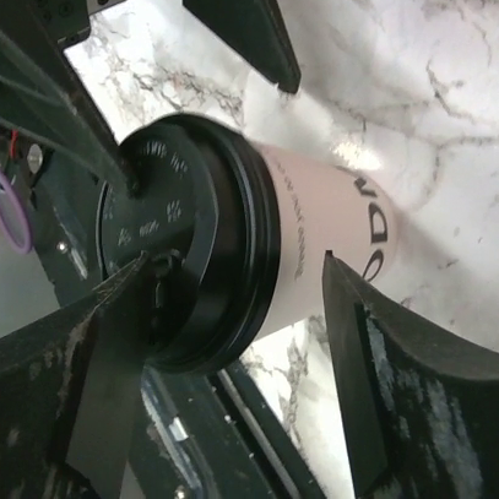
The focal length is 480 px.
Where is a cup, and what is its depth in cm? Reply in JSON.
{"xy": [242, 217], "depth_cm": 14.1}
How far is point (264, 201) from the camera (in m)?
0.14
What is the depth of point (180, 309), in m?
0.14
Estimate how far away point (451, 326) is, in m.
0.21
